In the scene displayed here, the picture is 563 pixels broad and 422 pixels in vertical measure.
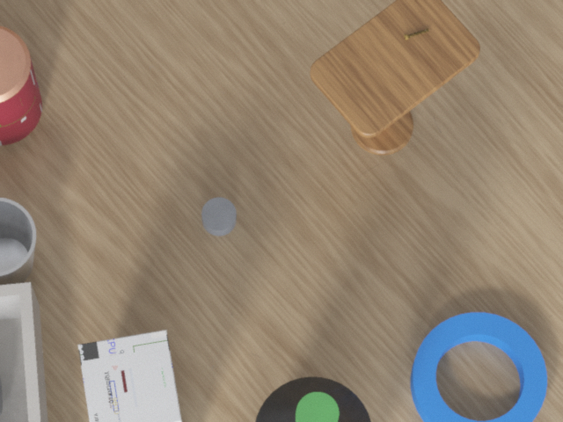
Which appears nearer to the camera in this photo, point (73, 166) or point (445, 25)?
point (445, 25)

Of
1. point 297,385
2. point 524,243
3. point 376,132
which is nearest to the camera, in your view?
point 297,385

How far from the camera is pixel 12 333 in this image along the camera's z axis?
1.657 m

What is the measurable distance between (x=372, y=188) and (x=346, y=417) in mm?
382

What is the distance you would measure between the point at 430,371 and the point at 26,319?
1.136 feet

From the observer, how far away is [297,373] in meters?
1.655

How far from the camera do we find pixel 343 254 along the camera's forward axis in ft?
5.540

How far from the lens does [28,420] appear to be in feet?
5.120

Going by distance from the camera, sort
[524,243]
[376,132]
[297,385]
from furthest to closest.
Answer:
[524,243]
[376,132]
[297,385]

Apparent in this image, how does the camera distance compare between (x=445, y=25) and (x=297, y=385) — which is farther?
(x=445, y=25)

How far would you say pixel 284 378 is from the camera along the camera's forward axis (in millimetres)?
1653

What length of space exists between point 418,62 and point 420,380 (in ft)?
0.896

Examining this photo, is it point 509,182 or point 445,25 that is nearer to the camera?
point 445,25

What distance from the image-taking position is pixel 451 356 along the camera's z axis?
1.662 meters

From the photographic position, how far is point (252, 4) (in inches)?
69.32

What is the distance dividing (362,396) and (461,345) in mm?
98

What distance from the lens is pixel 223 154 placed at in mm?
1715

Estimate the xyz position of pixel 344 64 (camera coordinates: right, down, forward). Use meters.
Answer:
(0.052, -0.121, 1.572)

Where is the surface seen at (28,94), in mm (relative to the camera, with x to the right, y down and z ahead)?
(-218, -101, 1644)

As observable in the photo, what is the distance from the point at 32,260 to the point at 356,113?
0.316 metres

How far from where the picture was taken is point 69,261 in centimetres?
168.1

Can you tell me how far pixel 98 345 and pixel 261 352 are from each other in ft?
0.763

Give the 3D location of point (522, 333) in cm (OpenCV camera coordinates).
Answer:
(20.8, 10.6, 164.5)
